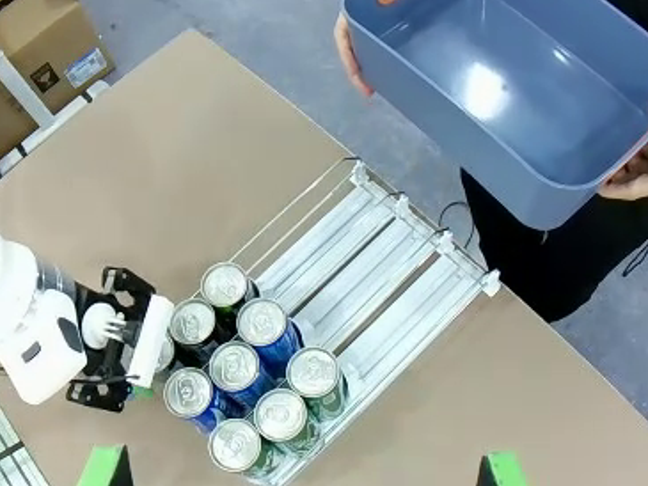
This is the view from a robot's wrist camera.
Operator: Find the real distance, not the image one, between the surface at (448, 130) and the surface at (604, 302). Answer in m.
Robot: 1.304 m
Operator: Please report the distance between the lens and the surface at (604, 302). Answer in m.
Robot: 1.659 m
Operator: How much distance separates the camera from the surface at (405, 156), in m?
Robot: 1.908 m
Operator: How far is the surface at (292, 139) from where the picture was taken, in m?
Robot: 0.897 m
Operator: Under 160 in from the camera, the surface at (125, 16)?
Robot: Yes
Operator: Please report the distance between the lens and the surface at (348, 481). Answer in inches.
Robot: 27.2 in
